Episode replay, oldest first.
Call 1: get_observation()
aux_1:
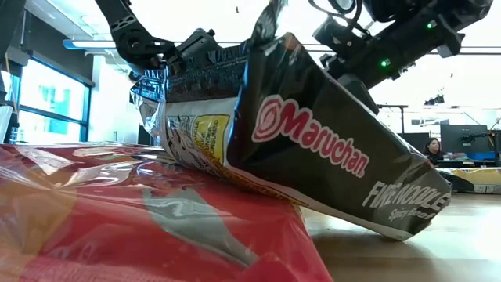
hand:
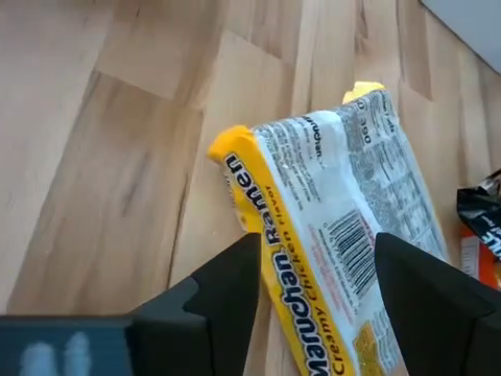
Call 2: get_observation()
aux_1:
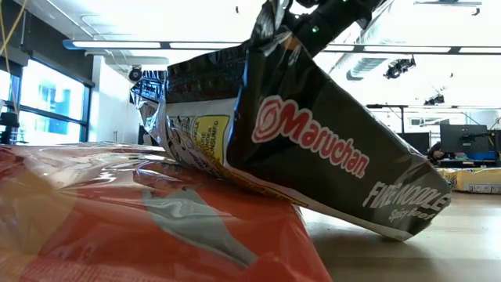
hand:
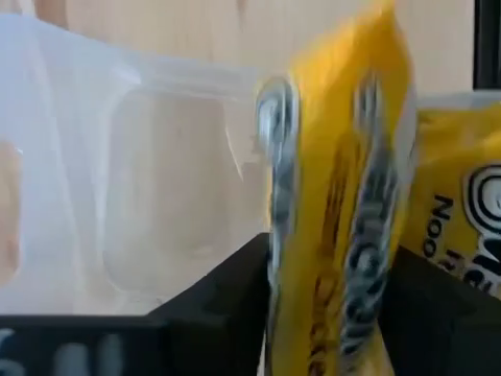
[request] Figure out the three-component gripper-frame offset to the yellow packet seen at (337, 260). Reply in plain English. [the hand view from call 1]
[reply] Along the gripper's own axes, the yellow packet seen at (337, 260) is offset from the fingertips by 0.3 inches right, 0.5 inches down and 0.5 inches forward.
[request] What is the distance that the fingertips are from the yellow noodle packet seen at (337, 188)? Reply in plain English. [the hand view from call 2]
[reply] Straight-line range from the fingertips to the yellow noodle packet seen at (337, 188): 1.9 inches.
